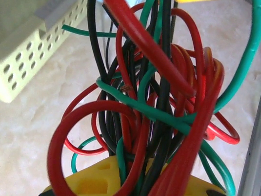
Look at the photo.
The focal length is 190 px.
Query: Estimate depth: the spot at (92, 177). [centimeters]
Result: 7.1 cm
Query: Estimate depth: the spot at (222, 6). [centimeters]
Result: 40.4 cm
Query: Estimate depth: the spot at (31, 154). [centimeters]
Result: 18.6 cm
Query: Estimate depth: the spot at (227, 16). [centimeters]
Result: 39.0 cm
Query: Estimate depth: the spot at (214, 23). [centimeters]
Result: 36.7 cm
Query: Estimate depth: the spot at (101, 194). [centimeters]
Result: 6.1 cm
